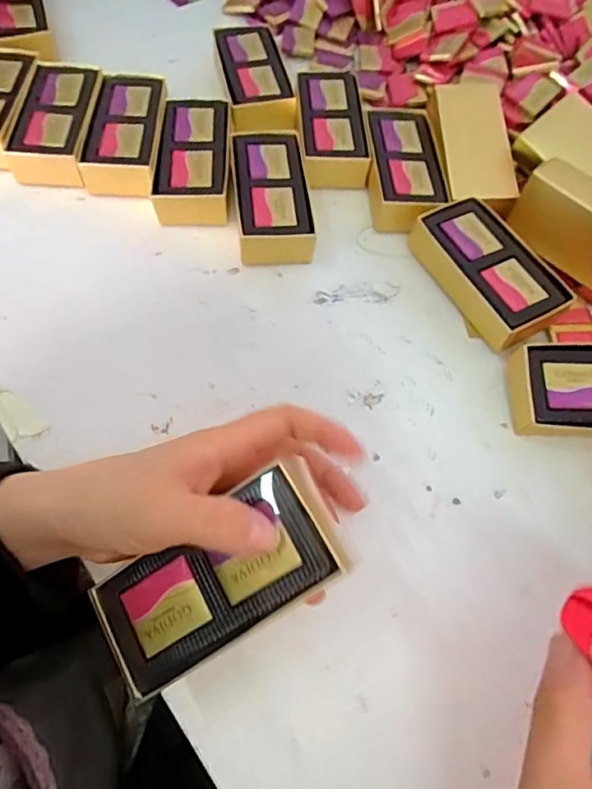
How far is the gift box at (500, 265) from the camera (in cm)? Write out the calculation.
Opposite edges: (431, 210), (540, 330)
True span ≈ 12.0 cm
Span in the image = √((540 − 431)² + (330 − 210)²) = 162 px
Focal length ≈ 550 px
Depth = focal length × true span ÷ span in the image = 550 × 12.0 ÷ 162 = 40.7 cm
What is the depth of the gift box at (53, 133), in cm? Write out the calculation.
Opposite edges: (62, 64), (41, 186)
True span ≈ 10.3 cm
Span in the image = √((62 − 41)² + (186 − 64)²) = 124 px
Depth = focal length × true span ÷ span in the image = 550 × 10.3 ÷ 124 = 45.7 cm
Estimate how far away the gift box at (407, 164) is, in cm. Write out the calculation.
Opposite edges: (406, 109), (408, 233)
True span ≈ 10.2 cm
Span in the image = √((408 − 406)² + (233 − 109)²) = 124 px
Depth = focal length × true span ÷ span in the image = 550 × 10.2 ÷ 124 = 45.2 cm
